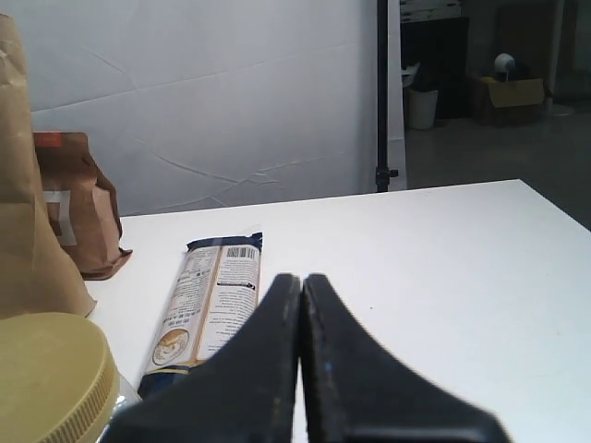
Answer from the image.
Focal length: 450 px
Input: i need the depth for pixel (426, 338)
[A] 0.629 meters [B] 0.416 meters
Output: [B]
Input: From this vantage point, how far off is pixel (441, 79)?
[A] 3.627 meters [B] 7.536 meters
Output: [A]
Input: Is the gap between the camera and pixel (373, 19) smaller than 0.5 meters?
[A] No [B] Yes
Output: [A]
